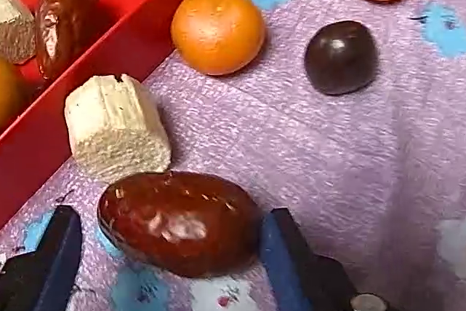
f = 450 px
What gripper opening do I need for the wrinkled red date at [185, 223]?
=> 2.7 cm
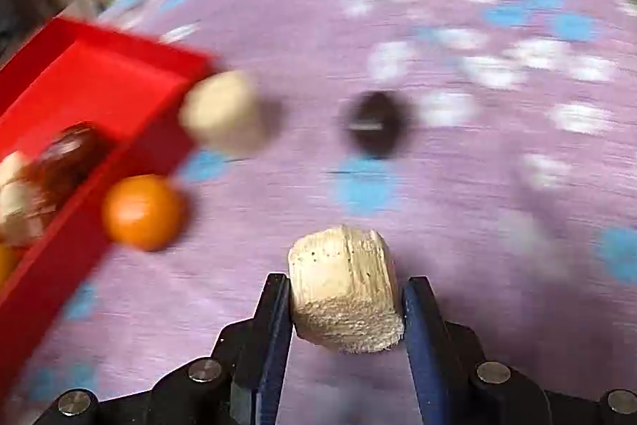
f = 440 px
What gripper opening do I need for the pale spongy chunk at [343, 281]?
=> 2.7 cm
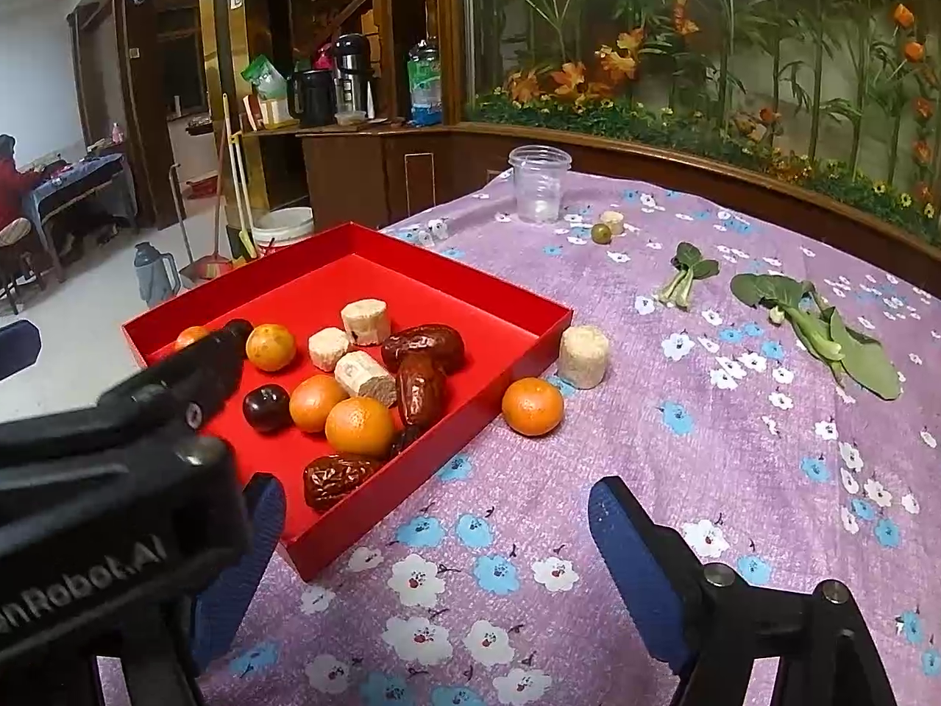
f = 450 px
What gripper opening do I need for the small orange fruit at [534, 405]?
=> 3.5 cm
